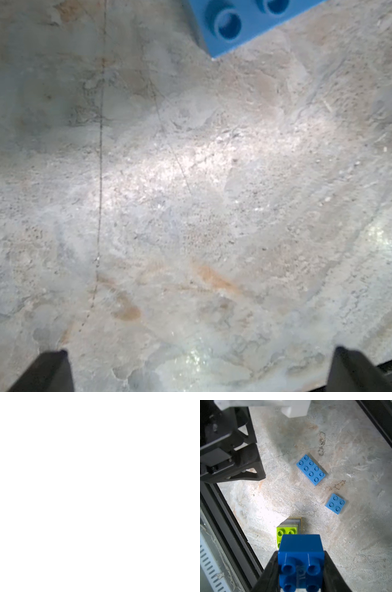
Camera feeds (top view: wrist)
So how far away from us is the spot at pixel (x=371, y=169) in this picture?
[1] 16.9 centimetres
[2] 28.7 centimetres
1
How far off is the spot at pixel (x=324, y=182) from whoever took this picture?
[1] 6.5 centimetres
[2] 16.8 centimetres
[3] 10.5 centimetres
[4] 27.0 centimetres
2
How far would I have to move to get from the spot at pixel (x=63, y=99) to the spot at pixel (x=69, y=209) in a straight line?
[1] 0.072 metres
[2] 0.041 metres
2
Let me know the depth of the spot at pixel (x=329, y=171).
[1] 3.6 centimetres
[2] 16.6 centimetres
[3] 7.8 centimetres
2
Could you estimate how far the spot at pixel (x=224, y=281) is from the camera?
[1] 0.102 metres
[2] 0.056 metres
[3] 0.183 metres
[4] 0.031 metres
3
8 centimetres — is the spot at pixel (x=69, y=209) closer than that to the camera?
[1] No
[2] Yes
1
